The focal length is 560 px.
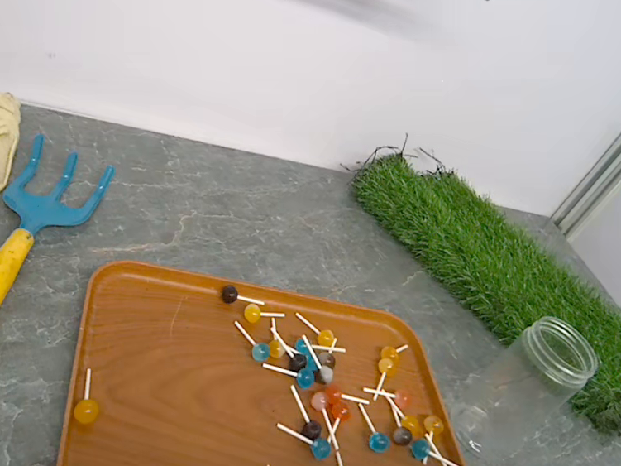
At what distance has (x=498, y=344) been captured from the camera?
24.07 inches

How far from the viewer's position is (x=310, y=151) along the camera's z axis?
0.734 meters

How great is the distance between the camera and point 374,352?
515mm

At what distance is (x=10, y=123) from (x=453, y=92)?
529 millimetres

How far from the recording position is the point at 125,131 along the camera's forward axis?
599 millimetres

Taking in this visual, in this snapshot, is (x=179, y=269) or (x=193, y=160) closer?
(x=179, y=269)

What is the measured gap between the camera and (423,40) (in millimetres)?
690

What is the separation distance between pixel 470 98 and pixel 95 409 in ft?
1.983

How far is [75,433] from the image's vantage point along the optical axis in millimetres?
339

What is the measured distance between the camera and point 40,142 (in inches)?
19.39

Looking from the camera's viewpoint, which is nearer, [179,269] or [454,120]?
[179,269]

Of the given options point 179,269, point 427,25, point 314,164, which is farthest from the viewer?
point 314,164

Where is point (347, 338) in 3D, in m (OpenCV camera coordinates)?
(0.032, 0.090, 0.511)

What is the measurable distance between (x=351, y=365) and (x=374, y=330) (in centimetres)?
5.8

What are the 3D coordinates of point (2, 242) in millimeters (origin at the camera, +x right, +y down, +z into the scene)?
(-246, 8, 423)

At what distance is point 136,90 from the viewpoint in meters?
0.621

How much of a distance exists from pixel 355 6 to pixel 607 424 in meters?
0.484

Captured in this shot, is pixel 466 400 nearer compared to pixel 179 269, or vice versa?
pixel 179 269

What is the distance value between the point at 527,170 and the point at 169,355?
656 mm

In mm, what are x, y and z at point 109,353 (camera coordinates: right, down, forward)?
(-147, 82, 390)

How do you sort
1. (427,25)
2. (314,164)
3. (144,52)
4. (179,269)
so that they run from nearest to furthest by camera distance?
1. (179,269)
2. (144,52)
3. (427,25)
4. (314,164)

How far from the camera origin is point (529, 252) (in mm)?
695

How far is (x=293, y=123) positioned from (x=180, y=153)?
15.8 centimetres
